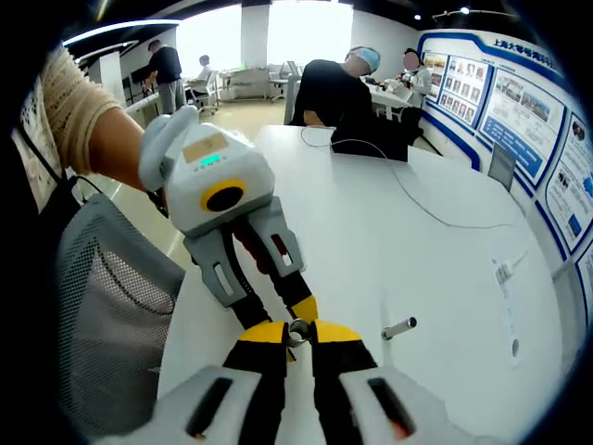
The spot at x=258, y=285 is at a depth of 23.1cm.
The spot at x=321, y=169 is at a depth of 40.8cm.
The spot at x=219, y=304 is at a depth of 20.9cm.
